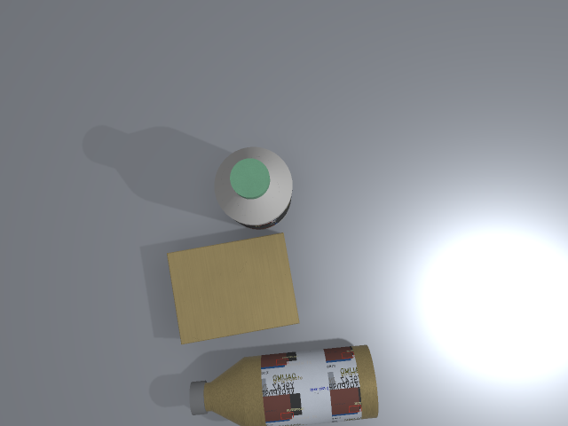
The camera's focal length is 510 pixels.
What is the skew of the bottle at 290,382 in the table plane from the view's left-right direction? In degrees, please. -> 6
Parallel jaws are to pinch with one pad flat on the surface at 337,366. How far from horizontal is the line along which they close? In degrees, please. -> 48
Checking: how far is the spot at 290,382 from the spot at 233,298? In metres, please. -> 0.094
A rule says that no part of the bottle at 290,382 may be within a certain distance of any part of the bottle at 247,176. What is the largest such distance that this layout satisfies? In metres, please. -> 0.121
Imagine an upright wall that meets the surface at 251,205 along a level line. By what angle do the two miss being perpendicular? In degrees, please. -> 55
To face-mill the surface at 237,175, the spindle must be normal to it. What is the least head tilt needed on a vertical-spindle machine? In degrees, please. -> 0
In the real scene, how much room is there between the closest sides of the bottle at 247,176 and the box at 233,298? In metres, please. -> 0.008
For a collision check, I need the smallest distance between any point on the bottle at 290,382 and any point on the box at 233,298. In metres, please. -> 0.022
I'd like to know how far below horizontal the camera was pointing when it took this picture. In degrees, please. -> 86
